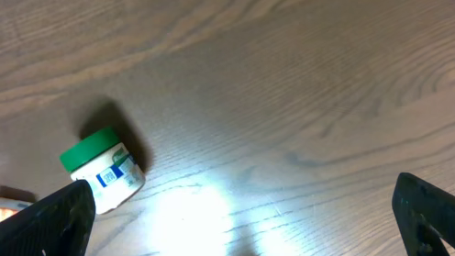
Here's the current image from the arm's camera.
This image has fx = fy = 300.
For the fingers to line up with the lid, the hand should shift 16 cm to the left.
